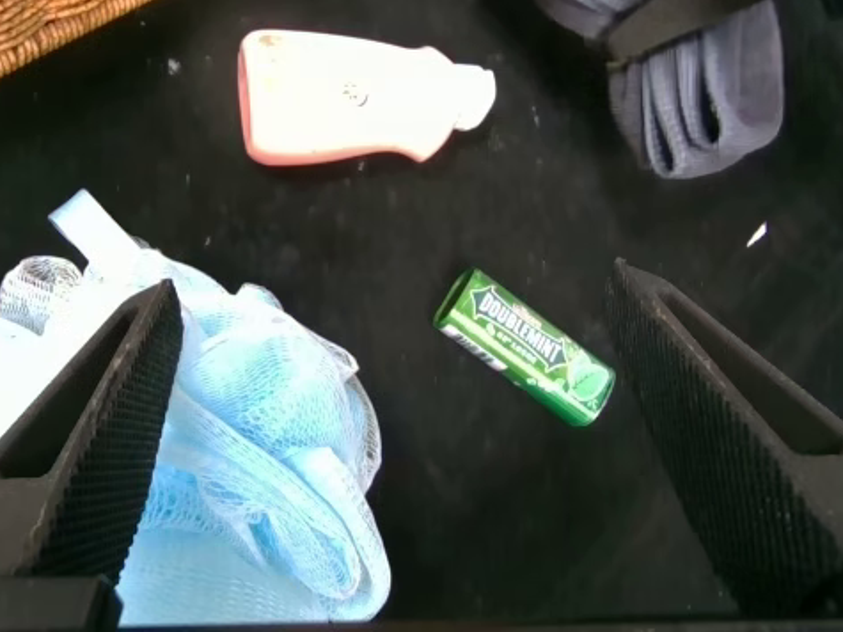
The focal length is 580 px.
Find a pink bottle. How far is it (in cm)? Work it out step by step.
Location: (343, 96)
Endpoints: (366, 41), (366, 153)
Size in the image = 153 − 41 = 112 px
True size ≈ 4.6 cm
Distance from the camera = focal length × true size / size in the image = 580 × 4.6 / 112 = 23.8 cm
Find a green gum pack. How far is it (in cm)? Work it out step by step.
Location: (485, 318)
Endpoints: (450, 293), (603, 404)
Size in the image = √((603 − 450)² + (404 − 293)²) = 189 px
True size ≈ 8.3 cm
Distance from the camera = focal length × true size / size in the image = 580 × 8.3 / 189 = 25.5 cm
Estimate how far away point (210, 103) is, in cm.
24.4
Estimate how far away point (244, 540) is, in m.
0.13
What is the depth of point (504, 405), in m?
0.25
